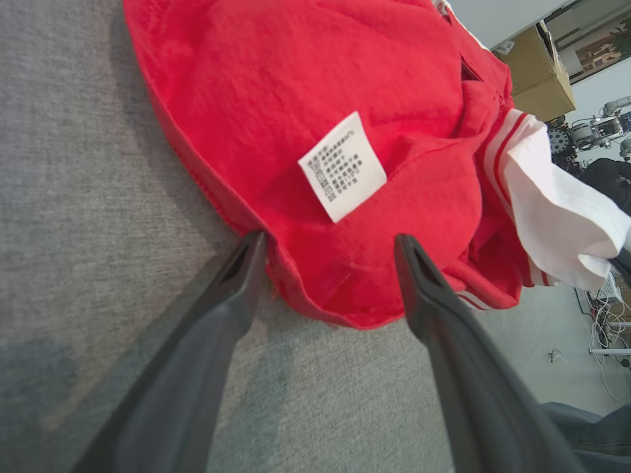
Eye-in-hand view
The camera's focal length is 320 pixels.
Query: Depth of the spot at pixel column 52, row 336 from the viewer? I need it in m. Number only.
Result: 0.081
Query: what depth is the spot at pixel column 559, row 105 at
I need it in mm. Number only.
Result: 1115
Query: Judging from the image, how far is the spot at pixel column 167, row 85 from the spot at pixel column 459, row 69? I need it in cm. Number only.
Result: 13.5
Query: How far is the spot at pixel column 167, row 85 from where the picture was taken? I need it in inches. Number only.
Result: 4.1
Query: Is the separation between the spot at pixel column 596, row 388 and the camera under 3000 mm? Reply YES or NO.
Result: YES.
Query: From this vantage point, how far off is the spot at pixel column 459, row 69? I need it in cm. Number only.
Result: 15.5
